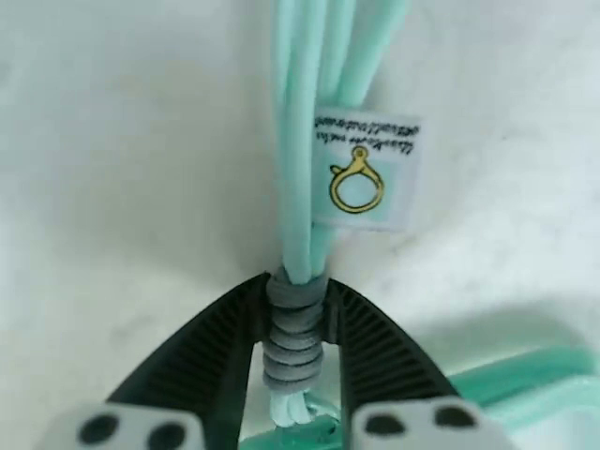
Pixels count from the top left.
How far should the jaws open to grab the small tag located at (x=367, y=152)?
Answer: approximately 0.032m
